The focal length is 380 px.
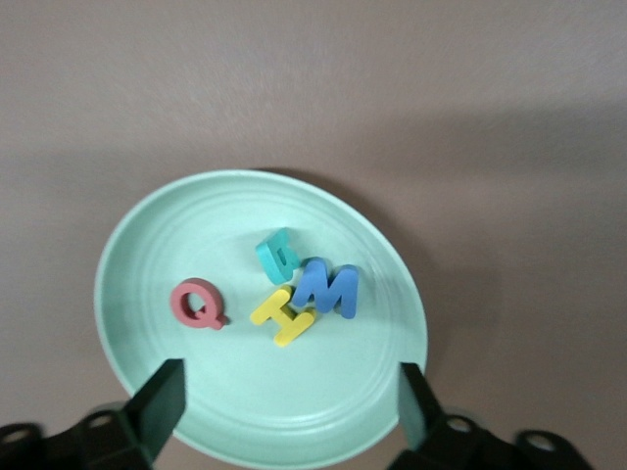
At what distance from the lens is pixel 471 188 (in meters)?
0.203

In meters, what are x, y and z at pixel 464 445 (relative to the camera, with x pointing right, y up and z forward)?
(0.038, -0.053, 0.098)

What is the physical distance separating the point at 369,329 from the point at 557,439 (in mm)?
139

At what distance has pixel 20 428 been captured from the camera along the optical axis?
0.100 m

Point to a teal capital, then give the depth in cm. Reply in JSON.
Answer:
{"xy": [276, 255], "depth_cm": 19.8}

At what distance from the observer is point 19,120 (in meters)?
0.232

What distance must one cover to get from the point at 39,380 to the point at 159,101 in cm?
24.4

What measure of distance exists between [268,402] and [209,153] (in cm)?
17.2

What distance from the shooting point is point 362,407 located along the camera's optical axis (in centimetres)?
24.4

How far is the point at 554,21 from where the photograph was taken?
175 mm

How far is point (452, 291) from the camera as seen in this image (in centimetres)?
22.2

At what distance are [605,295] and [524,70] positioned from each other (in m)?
0.130

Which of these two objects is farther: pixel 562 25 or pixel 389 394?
pixel 389 394

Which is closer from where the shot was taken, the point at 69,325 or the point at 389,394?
the point at 389,394

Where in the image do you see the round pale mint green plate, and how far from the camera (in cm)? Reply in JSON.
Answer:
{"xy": [147, 264], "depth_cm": 24.1}

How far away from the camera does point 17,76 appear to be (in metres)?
0.223

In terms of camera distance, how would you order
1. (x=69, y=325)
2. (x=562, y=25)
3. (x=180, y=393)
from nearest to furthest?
(x=180, y=393) → (x=562, y=25) → (x=69, y=325)

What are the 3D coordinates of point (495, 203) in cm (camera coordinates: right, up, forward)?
(9.6, 1.9, 20.3)

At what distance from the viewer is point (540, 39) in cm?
17.8
